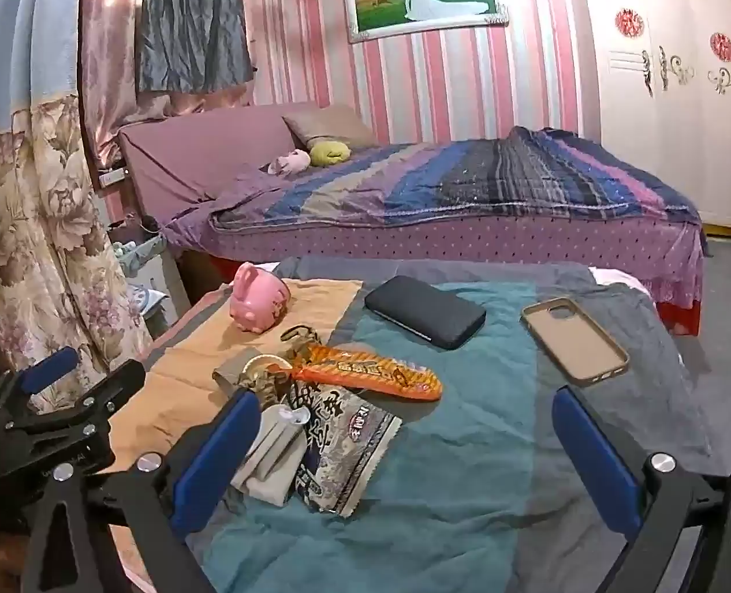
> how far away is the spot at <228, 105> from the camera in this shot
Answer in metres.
The depth is 1.972 m.
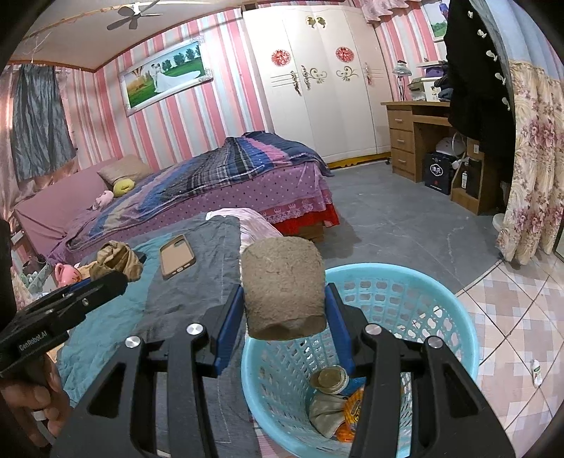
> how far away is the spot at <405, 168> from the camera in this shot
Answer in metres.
The depth is 1.737 m.
